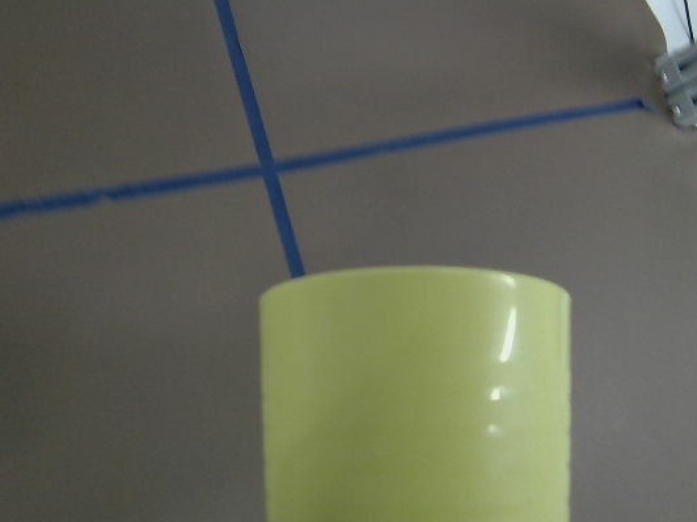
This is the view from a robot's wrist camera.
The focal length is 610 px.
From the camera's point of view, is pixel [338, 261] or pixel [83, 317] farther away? pixel [338, 261]
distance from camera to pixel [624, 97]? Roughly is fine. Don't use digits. fifty-two centimetres
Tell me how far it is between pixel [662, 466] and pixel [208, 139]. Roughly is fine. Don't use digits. forty-one centimetres
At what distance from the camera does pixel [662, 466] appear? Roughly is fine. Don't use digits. forty-five centimetres
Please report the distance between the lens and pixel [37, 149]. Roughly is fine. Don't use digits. thirty-six centimetres
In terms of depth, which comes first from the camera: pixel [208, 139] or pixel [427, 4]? pixel [208, 139]
